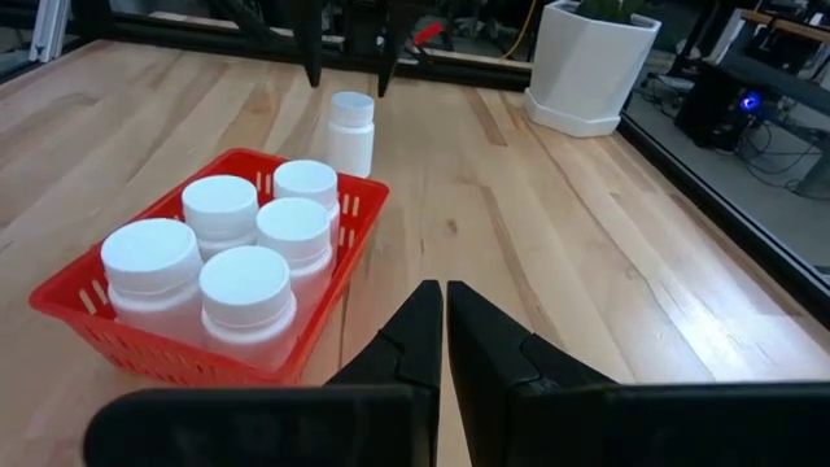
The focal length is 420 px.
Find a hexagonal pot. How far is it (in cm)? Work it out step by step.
Location: (590, 59)
Edges: (535, 59), (633, 81)
Size in the image = √((633 − 535)² + (81 − 59)²) = 100 px
Real size ≈ 12.5 cm
Depth = focal length × real size / size in the image = 420 × 12.5 / 100 = 52.5 cm
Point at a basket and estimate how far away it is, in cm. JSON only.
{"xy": [114, 327], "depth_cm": 16.9}
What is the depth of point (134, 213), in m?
0.305
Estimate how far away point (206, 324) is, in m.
0.171
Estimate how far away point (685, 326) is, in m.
0.296
